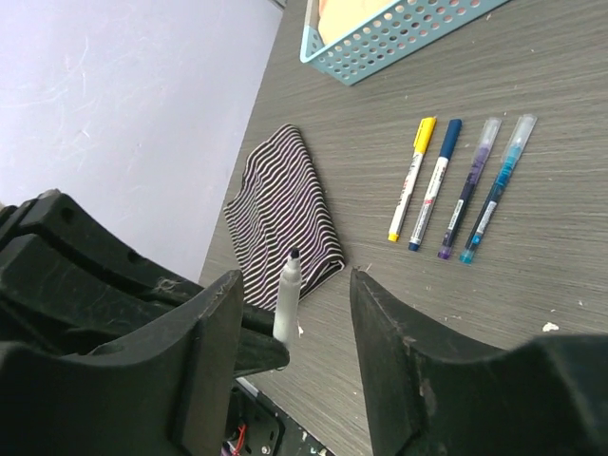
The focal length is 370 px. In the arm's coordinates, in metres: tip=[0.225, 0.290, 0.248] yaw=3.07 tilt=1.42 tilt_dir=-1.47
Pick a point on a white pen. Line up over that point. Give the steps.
White pen: at (290, 280)
Going straight down, the gripper lands at: (293, 277)
Gap right in the picture ~ -0.003 m
Gap up in the picture ~ -0.001 m
Picture right, in the arm's axes = (cos(yaw), sin(yaw)) = (cos(3.07), sin(3.07)) = (-0.997, 0.072)
Picture up, in the arm's axes = (-sin(yaw), cos(yaw)) = (-0.072, -0.997)
Move = gap right * picture right + gap up * picture up = -0.003 * (-0.997, 0.072) + (-0.001) * (-0.072, -0.997) = (0.003, 0.001) m
New position = tip + move = (0.225, 0.290) + (0.003, 0.001) = (0.228, 0.291) m
Distance to move = sqrt(0.003**2 + 0.001**2) = 0.003 m
Lined up before moving (within 0.02 m)? 0.003 < 0.02, so yes
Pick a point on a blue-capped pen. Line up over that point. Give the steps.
Blue-capped pen: at (454, 125)
Going straight down, the gripper lands at: (293, 277)
Gap right in the picture ~ -0.001 m
Gap up in the picture ~ 0.215 m
Picture right, in the arm's axes = (cos(yaw), sin(yaw)) = (cos(3.07), sin(3.07)) = (-0.997, 0.072)
Picture up, in the arm's axes = (-sin(yaw), cos(yaw)) = (-0.072, -0.997)
Move = gap right * picture right + gap up * picture up = -0.001 * (-0.997, 0.072) + 0.215 * (-0.072, -0.997) = (-0.014, -0.214) m
New position = tip + move = (0.225, 0.290) + (-0.014, -0.214) = (0.211, 0.076) m
Distance to move = sqrt((-0.014)**2 + (-0.214)**2) = 0.214 m
Lined up before moving (within 0.02 m)? 0.214 >= 0.02, so no
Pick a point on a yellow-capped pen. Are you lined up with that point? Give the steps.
Yellow-capped pen: at (427, 123)
Going straight down, the gripper lands at: (293, 277)
Gap right in the picture ~ -0.027 m, after correcting for the viewing angle (in raw pixels, the point is right of the landing spot)
Gap up in the picture ~ 0.234 m
Picture right, in the arm's axes = (cos(yaw), sin(yaw)) = (cos(3.07), sin(3.07)) = (-0.997, 0.072)
Picture up, in the arm's axes = (-sin(yaw), cos(yaw)) = (-0.072, -0.997)
Move = gap right * picture right + gap up * picture up = -0.027 * (-0.997, 0.072) + 0.234 * (-0.072, -0.997) = (0.010, -0.235) m
New position = tip + move = (0.225, 0.290) + (0.010, -0.235) = (0.235, 0.055) m
Distance to move = sqrt(0.010**2 + (-0.235)**2) = 0.235 m
Lined up (within 0.02 m)? 0.235 >= 0.02, so no
